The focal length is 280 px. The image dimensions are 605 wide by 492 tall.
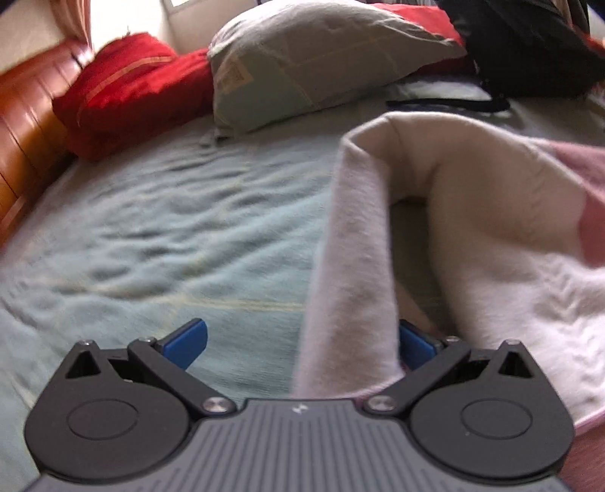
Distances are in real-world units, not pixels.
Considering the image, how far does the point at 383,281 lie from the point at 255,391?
0.094m

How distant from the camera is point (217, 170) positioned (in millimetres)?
336

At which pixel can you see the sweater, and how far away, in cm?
[352, 265], 12.3 cm

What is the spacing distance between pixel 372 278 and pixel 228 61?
0.485 meters

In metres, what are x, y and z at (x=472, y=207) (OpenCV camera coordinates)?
(0.108, -0.030, 0.151)

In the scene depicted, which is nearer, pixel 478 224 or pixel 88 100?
pixel 478 224

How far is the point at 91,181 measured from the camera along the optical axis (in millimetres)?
507

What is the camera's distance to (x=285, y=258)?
0.685 feet

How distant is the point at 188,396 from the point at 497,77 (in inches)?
22.42

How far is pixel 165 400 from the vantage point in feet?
0.195

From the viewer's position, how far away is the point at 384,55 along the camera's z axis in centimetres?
34.7

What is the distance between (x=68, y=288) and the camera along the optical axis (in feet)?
0.826

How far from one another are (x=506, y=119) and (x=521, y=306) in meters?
0.339

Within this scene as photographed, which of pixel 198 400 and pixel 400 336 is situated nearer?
pixel 198 400

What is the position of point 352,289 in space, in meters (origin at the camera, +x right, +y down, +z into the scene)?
(0.022, 0.014, 0.118)

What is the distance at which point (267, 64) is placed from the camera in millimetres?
375

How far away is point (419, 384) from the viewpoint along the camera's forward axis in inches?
2.69

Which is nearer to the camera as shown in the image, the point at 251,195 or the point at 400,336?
the point at 400,336
